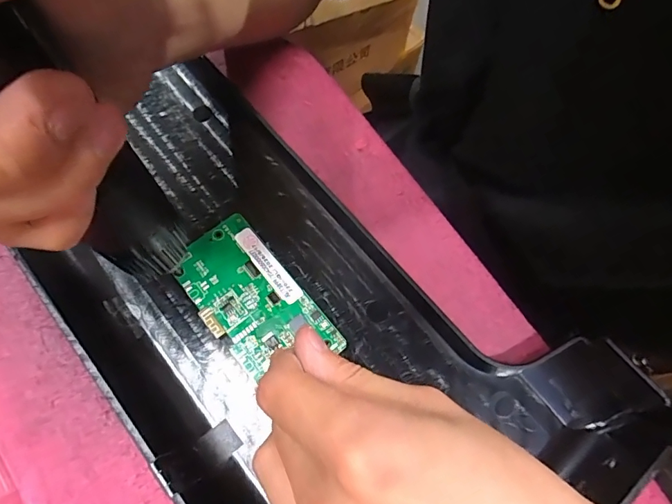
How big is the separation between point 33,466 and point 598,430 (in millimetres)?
268

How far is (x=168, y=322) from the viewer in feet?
0.74

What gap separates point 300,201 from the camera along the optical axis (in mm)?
252

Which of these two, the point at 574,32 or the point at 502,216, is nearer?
the point at 574,32

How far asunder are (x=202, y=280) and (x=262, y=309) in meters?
0.04

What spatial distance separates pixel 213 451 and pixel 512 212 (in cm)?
28.3

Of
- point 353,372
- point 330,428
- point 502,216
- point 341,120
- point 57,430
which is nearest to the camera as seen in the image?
point 330,428

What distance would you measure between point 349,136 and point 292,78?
0.06 meters

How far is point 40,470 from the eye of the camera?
0.20 metres

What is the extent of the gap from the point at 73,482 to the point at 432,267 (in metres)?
0.21

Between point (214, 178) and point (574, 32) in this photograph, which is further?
point (574, 32)

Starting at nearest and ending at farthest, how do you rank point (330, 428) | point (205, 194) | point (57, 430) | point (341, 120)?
point (330, 428), point (57, 430), point (205, 194), point (341, 120)

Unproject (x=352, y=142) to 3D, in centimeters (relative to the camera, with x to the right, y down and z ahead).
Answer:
(1.0, -6.9, 27.2)

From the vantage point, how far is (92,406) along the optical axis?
0.697ft

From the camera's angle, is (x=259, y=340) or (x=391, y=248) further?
(x=391, y=248)

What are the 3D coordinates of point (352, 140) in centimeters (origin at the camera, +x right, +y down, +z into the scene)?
(1.0, -7.0, 27.2)

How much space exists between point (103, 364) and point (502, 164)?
1.032 feet

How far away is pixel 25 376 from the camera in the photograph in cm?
21.6

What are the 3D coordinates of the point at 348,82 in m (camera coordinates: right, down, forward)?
(0.024, -0.334, 0.852)

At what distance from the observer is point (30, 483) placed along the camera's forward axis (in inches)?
7.87

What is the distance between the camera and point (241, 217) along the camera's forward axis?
24.3cm

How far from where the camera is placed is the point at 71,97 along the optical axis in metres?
0.10

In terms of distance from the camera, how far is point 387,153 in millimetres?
269
